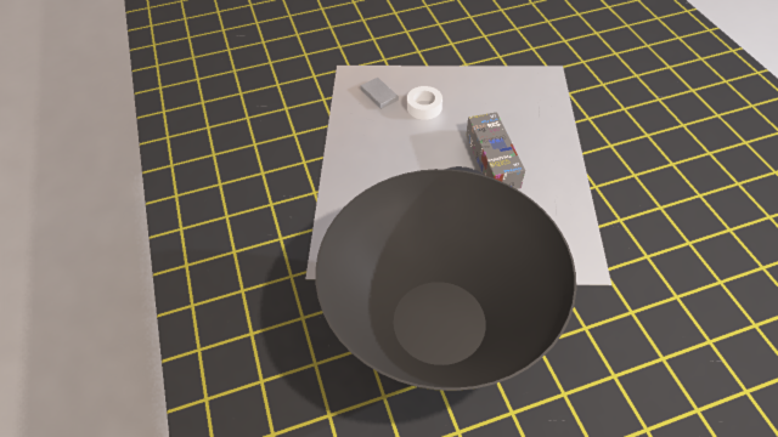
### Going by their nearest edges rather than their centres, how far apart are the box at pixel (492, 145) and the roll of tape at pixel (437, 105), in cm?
5.8

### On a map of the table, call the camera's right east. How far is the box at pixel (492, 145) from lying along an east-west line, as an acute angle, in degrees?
78

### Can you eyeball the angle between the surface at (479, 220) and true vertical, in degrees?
31

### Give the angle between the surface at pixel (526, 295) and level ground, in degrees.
57

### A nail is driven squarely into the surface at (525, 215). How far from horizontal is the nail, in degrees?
23

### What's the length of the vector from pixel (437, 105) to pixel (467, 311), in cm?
33.2

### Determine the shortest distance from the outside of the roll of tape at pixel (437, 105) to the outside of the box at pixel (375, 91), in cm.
1.6

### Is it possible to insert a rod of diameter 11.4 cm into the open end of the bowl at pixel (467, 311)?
yes

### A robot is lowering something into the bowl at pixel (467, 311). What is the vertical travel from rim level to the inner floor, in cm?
11.7

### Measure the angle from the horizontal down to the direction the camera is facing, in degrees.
53

